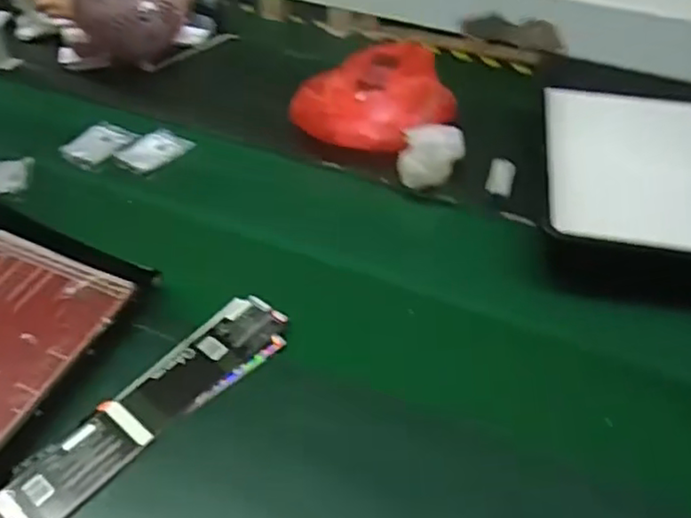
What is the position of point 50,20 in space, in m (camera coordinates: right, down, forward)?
(-0.624, -0.504, 1.377)

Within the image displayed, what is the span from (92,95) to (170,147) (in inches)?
15.29

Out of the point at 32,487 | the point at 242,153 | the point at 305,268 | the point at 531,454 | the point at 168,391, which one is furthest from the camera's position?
the point at 242,153

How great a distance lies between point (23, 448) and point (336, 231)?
1.790 feet

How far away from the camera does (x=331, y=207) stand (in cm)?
109.0

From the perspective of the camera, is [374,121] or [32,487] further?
[374,121]

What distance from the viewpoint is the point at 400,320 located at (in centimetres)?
104.5

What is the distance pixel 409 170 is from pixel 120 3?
2.034 feet

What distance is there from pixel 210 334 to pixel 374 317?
28.5 centimetres

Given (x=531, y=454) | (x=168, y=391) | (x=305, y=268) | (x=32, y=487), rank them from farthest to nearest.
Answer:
(x=305, y=268) > (x=531, y=454) > (x=168, y=391) > (x=32, y=487)

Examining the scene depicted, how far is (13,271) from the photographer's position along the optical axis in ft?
2.953

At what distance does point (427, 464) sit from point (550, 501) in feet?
0.596

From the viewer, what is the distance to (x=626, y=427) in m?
0.866

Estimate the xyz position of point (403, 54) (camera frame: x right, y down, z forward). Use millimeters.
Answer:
(105, -370, 1178)

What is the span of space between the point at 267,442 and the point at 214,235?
33.8 centimetres

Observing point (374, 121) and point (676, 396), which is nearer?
point (676, 396)

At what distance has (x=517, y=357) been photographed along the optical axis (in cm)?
97.5

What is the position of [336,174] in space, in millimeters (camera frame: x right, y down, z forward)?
(-16, -147, 1132)

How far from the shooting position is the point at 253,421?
3.284ft

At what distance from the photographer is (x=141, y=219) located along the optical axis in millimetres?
1053

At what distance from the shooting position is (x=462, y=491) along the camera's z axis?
961 millimetres

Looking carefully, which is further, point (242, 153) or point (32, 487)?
point (242, 153)

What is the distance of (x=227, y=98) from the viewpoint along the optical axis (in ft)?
4.785
